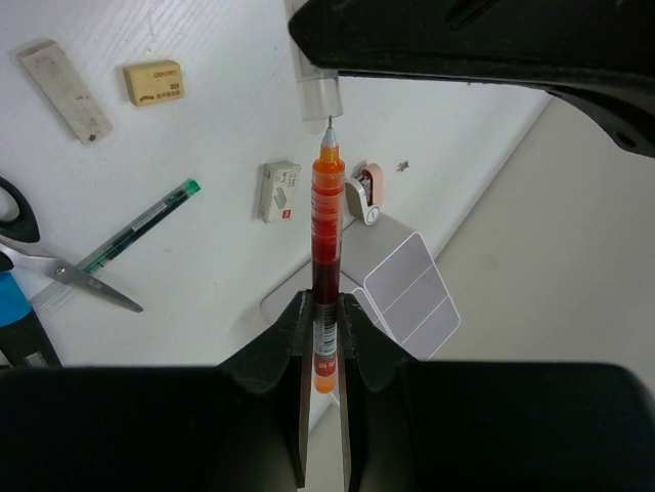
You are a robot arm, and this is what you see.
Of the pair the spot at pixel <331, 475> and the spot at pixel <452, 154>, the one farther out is the spot at pixel <331, 475>.
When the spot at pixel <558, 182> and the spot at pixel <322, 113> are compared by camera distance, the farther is the spot at pixel <558, 182>.
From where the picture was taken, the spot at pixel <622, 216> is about 591 mm away.
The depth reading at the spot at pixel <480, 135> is 599 mm.
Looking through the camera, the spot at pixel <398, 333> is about 477 mm away.
